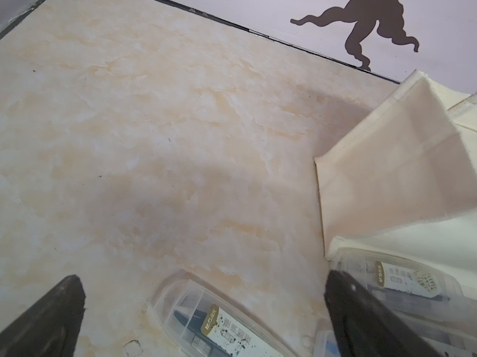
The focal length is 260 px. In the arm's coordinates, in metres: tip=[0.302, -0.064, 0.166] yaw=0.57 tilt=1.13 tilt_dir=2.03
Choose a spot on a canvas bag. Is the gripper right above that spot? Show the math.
Canvas bag: pixel (435, 178)
Going straight down, the gripper lands at: (163, 327)
Offset right in the image ≈ 0.188 m
Offset up in the image ≈ 0.082 m
Image right, in the arm's axes = (cos(yaw), sin(yaw)) = (cos(0.57), sin(0.57)) = (0.842, 0.540)
Image up, in the arm's axes = (-sin(yaw), cos(yaw)) = (-0.540, 0.842)
Move = offset right × image right + offset up × image up = 0.188 × (0.842, 0.540) + 0.082 × (-0.540, 0.842) = (0.114, 0.171) m
Target = tip + move = (0.302, -0.064) + (0.114, 0.171) = (0.416, 0.107) m
Length of the move = √(0.114² + 0.171²) = 0.206 m
Lined up (within 0.02 m)? 0.206 ≥ 0.02, so no
